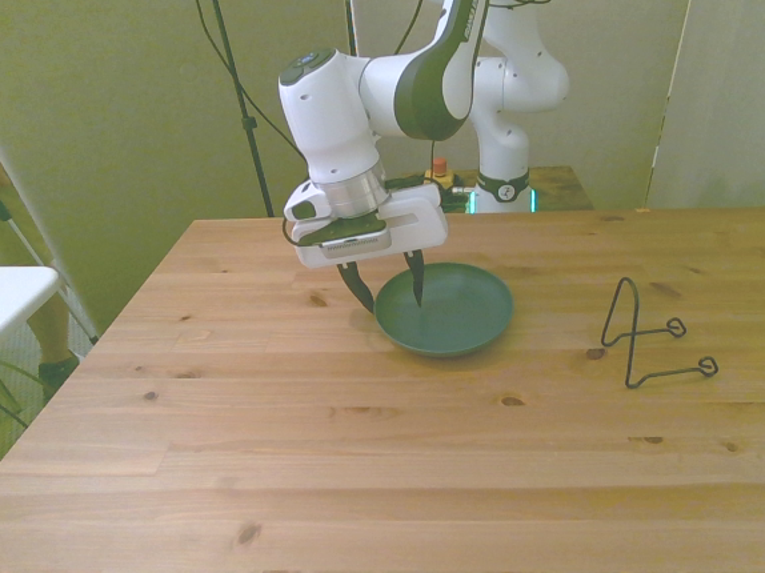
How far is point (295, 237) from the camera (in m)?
0.669
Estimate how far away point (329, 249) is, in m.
0.682
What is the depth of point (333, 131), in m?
0.565
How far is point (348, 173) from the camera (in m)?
0.593
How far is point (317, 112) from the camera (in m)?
0.553
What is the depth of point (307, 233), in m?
0.671
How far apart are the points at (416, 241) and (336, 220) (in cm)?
10.4
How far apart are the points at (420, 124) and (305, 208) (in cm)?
17.5
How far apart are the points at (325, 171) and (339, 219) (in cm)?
7.7
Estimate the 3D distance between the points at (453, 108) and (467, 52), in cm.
7.8
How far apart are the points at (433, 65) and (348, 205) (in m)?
0.184
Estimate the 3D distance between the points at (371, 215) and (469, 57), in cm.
21.9
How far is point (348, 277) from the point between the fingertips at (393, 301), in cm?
7.7
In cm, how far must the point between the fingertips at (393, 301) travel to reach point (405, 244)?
11.5
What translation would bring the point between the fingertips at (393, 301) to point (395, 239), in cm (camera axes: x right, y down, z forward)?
0.7, -8.8, -8.2
